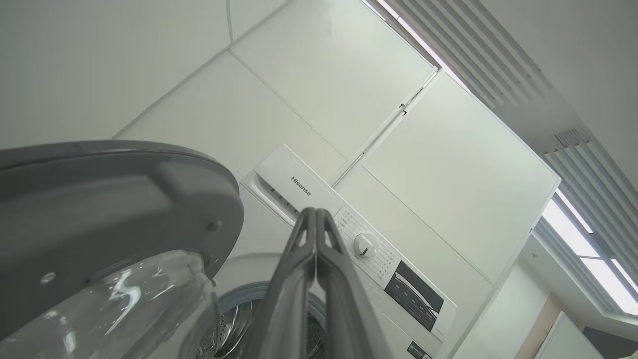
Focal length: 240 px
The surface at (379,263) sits 50.7 cm from the camera.
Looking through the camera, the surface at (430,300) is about 52.3 cm away.
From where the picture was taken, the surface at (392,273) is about 51.1 cm away.
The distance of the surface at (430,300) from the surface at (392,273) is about 10.9 cm.
